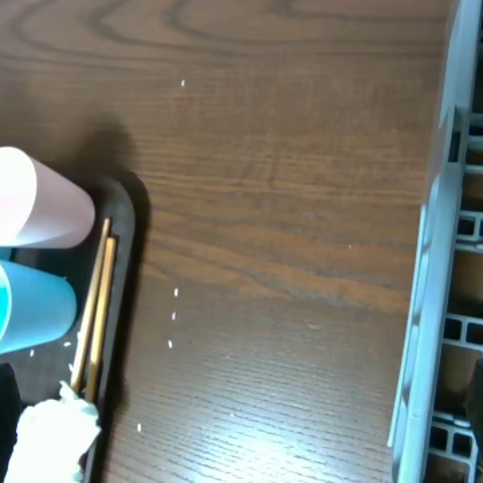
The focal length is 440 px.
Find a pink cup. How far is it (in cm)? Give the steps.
Position in the image: (26, 208)
Edges: (26, 245), (28, 156)
Span in pixels = √((28 - 26)² + (245 - 156)²) = 89 px
True span ≈ 6.8 cm
Depth = focal length · true span / span in pixels = 440 · 6.8 / 89 = 33.6 cm
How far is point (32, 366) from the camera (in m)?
0.391
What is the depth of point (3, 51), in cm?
48.1
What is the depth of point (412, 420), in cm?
19.5
